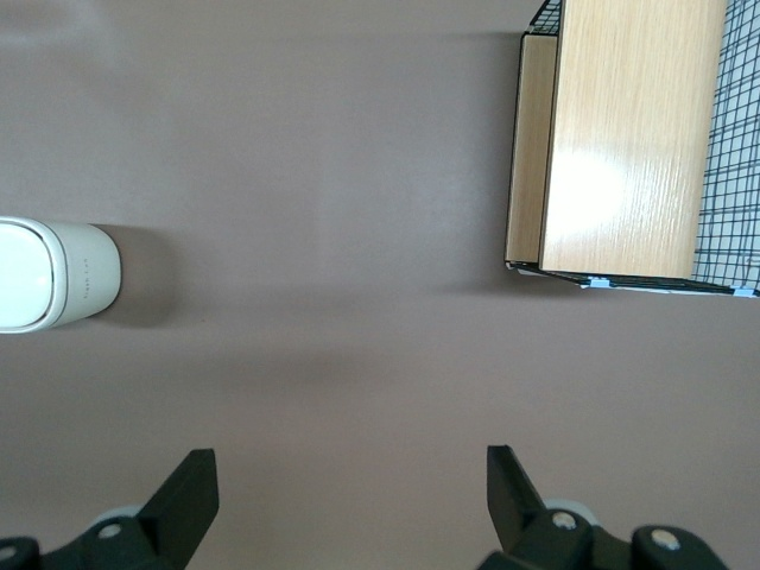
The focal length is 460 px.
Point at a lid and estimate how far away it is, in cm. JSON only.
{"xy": [25, 255], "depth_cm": 49.0}
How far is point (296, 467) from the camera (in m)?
0.662
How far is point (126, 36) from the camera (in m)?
0.592
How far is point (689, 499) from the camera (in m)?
0.661
